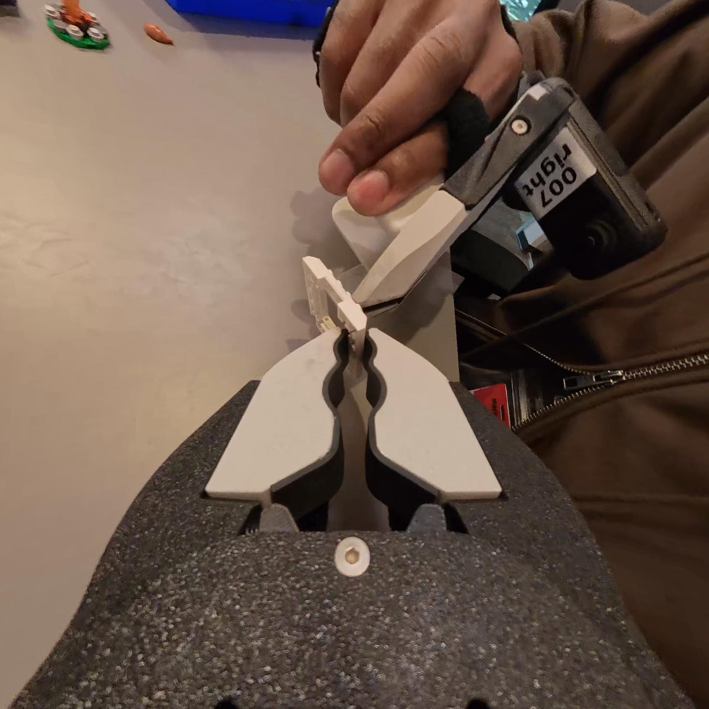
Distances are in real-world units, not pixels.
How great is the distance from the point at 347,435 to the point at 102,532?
0.352 ft

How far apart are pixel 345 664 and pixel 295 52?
457 mm

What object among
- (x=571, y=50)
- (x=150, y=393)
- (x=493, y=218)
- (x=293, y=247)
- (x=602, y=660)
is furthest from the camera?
(x=493, y=218)

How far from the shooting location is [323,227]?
0.226 m

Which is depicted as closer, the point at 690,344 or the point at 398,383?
the point at 398,383

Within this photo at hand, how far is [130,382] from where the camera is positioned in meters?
0.134

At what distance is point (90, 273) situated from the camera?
0.146 m

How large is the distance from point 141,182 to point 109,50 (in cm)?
12.4

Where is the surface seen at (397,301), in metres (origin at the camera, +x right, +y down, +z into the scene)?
(0.019, -0.024, 0.135)

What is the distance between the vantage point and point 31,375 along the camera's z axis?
0.121 m

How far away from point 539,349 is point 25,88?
372 millimetres

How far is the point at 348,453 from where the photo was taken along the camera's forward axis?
0.528ft

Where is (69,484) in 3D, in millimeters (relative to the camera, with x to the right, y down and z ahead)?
(-108, 49, 112)

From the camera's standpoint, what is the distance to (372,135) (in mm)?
119

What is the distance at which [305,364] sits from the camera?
10.2 cm

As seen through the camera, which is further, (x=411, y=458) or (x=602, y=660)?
(x=411, y=458)

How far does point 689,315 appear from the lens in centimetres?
16.9

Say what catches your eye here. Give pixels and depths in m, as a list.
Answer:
- table (134, 230): 0.164 m
